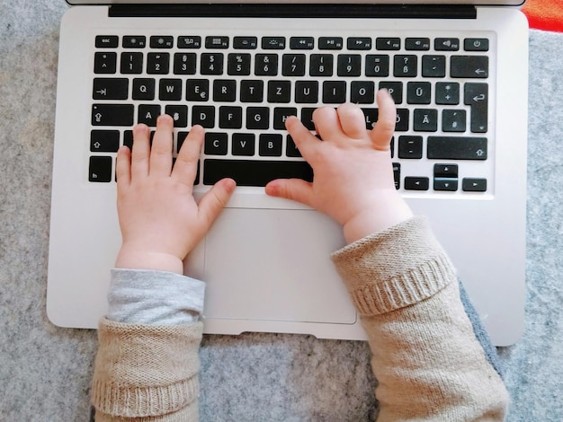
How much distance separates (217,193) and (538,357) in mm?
371

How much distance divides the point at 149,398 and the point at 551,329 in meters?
0.41

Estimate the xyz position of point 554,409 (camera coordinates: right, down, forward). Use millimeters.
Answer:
(281, 205, 525)

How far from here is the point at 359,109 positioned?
49 cm

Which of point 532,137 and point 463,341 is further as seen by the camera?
point 532,137

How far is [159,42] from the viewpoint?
1.69ft

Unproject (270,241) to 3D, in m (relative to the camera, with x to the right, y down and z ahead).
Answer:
(-0.01, 0.03, 0.50)

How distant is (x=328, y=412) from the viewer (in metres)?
0.53

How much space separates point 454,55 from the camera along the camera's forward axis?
50 centimetres

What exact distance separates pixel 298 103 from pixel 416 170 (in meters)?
0.13

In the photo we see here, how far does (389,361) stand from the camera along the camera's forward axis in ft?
1.55

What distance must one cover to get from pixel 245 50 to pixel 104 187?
0.65 feet

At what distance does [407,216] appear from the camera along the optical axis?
18.7 inches

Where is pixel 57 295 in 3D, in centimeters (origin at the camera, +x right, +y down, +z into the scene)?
(-23, 9, 52)

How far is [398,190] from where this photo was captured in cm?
49

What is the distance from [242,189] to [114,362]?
20cm

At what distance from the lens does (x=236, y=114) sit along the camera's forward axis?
0.50 m

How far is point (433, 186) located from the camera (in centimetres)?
49

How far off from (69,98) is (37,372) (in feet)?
0.97

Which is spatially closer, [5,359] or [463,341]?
[463,341]
